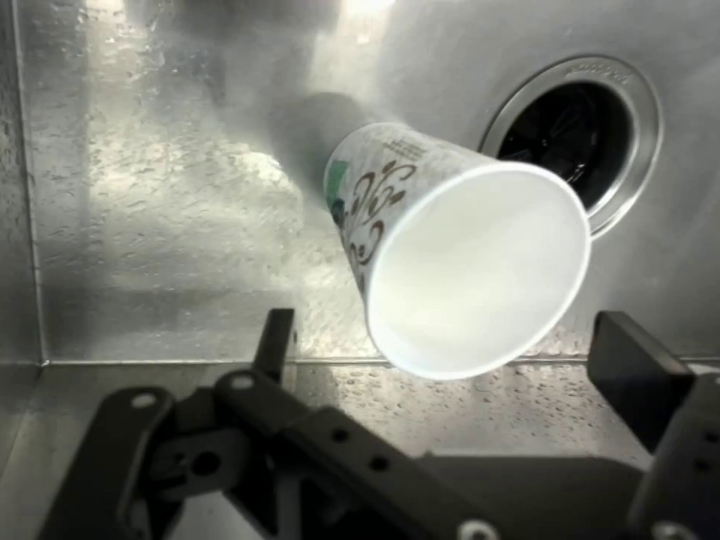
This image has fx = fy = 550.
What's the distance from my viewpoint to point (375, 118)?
274 mm

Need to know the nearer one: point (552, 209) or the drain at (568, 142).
point (552, 209)

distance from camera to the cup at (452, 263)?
222 mm

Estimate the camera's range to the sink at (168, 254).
276 mm

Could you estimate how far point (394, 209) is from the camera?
186 mm

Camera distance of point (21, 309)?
242 mm

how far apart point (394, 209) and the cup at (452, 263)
47 mm

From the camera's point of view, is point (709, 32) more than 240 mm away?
yes

